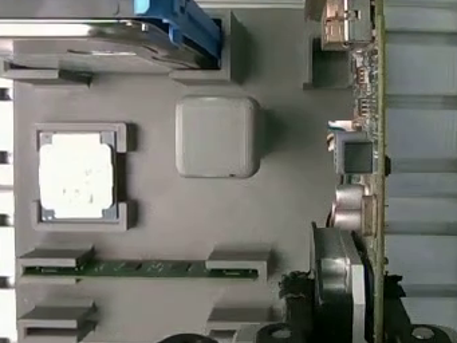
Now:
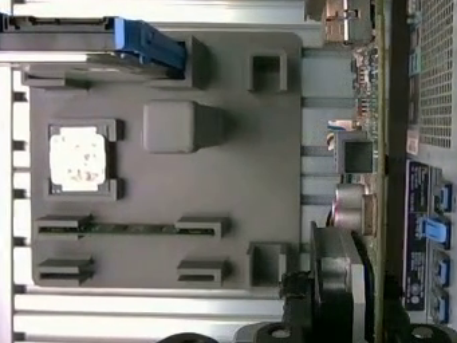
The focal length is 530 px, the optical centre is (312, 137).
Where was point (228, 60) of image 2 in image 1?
[275, 47]
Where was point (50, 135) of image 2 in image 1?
[39, 145]
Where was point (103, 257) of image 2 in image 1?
[110, 305]
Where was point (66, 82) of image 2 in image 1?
[60, 74]
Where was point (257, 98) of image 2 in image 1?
[311, 96]
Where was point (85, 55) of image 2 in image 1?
[86, 25]
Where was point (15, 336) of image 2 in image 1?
out of view
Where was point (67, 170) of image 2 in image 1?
[62, 190]
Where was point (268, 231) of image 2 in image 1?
hidden
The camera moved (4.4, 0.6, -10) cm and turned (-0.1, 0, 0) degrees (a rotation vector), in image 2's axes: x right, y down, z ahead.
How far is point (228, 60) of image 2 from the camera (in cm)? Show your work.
In image 1: (275, 47)
Lens distortion: small
Corrected for the turn = (275, 47) rotated by (0.1, 0, 0) degrees = (275, 46)
Disparity in x = 275 − 228 = 47 px
Pixels from centre = 275 − 312 = -37 px
Depth = (focal length × move right − pixels from centre × move ahead) ÷ disparity = (530 × 4.4 − (-37) × (-10)) ÷ 47 = (2332 − 370) ÷ 47 = 1962 ÷ 47 = 41.7 cm
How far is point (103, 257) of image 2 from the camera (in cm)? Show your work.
In image 1: (110, 305)
Lens distortion: small
Corrected for the turn = (110, 305) rotated by (0.1, 0, 0) degrees = (110, 304)
Disparity in y = 304 − 257 = 47 px
Pixels from centre = 304 − 137 = 167 px
Depth = (focal length × move down − pixels from centre × move ahead) ÷ disparity = (530 × 0.6 − 167 × (-10)) ÷ 47 = (318 − (-1670)) ÷ 47 = 1988 ÷ 47 = 42.3 cm
